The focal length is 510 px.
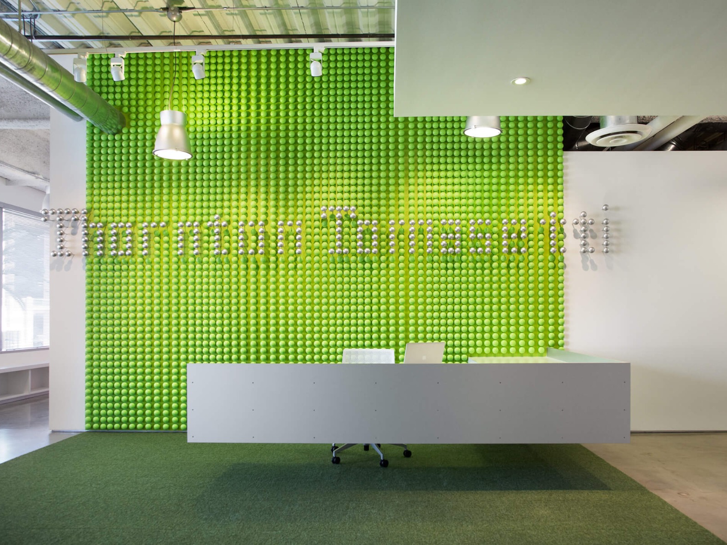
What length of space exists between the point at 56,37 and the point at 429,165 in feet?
13.8

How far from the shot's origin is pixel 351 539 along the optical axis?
3.26 m

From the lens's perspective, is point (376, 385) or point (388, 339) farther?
point (388, 339)

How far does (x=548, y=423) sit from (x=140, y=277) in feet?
15.8

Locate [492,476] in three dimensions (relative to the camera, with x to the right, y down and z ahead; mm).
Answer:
(1120, 1775, 4436)

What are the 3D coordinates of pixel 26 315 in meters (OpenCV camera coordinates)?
(-6.24, 0.79, 9.46)

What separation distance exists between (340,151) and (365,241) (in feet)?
3.78

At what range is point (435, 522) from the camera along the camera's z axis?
11.6 ft

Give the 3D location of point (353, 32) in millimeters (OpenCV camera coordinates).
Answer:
(-117, -2897, 6160)

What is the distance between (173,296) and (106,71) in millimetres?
2938

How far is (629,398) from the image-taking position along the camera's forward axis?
434cm

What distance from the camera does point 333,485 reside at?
13.8 feet

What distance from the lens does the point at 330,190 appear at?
6137 mm

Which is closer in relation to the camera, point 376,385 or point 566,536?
point 566,536

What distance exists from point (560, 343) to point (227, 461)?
390 cm

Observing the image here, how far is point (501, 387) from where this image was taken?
423cm

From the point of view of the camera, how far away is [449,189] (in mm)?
6097

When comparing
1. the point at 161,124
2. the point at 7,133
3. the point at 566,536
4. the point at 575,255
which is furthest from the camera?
the point at 7,133

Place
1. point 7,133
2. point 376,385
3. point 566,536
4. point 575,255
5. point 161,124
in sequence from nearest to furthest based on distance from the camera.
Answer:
point 566,536 < point 376,385 < point 161,124 < point 575,255 < point 7,133

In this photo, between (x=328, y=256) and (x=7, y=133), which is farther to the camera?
(x=7, y=133)

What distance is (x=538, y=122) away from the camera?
242 inches

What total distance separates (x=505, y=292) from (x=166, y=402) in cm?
424

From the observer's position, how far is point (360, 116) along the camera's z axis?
6.21 metres
